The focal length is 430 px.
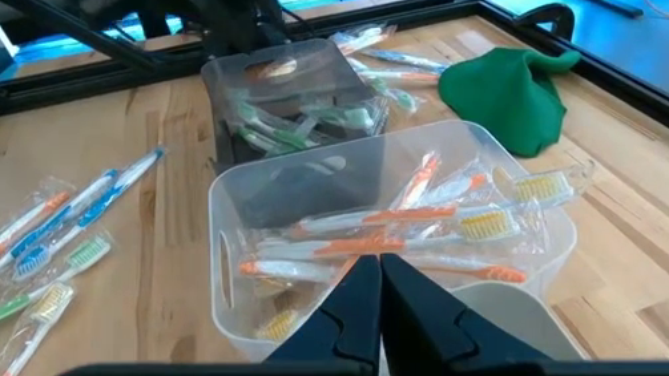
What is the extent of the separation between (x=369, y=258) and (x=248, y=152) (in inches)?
13.74

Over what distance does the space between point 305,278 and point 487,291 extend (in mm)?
114

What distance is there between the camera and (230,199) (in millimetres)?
313

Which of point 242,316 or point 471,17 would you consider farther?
point 471,17

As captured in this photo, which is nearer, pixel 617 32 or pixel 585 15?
pixel 617 32

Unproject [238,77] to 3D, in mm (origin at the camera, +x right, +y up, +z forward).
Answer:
(-109, 126, 496)

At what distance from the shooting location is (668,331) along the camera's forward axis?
25.8 centimetres

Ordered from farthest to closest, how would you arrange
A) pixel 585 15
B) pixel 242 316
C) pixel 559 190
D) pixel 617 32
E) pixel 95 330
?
pixel 585 15
pixel 617 32
pixel 95 330
pixel 242 316
pixel 559 190

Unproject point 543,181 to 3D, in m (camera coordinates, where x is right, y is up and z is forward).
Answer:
(0.116, 0.004, 0.236)

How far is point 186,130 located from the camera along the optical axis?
50.4 centimetres

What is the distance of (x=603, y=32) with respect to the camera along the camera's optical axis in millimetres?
2743

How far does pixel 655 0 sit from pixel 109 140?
12.369ft

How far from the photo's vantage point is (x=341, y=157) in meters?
0.32

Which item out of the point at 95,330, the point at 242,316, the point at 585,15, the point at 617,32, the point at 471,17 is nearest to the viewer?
the point at 242,316

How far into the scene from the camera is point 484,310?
214 millimetres

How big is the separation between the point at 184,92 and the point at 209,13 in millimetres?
283

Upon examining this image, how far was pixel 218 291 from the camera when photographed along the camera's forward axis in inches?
8.93

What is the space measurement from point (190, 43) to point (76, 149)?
0.25 metres

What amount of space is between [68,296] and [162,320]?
0.256 ft

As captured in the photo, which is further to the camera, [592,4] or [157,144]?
[592,4]

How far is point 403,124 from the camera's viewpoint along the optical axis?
0.47 m

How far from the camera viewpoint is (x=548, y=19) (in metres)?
0.59

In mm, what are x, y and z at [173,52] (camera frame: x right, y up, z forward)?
(-235, 199, 637)
